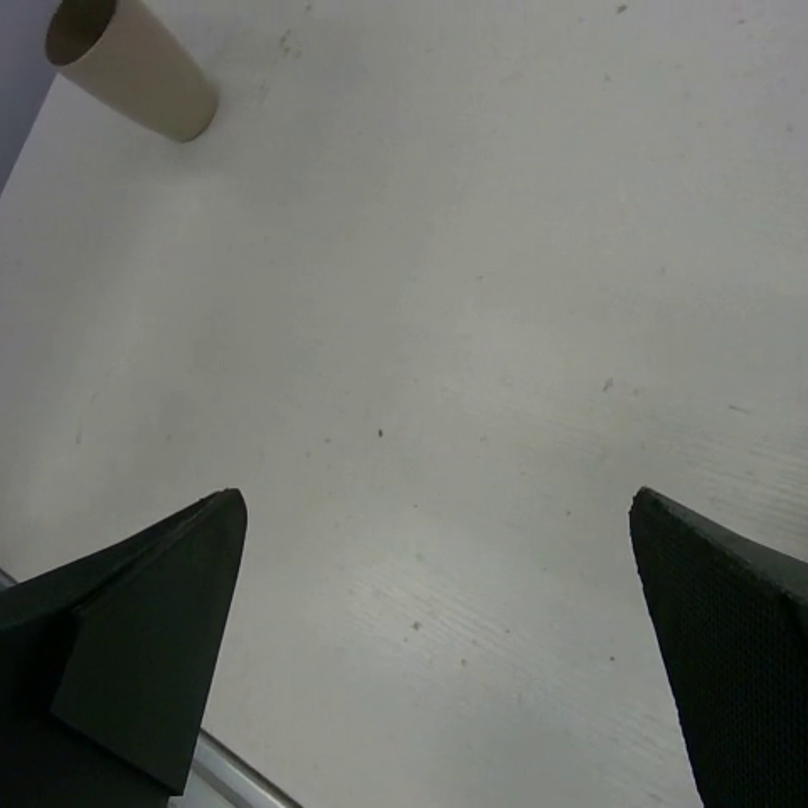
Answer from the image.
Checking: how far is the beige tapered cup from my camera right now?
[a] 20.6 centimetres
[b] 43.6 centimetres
[b]
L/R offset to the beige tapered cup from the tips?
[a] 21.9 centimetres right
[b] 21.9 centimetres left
[b]
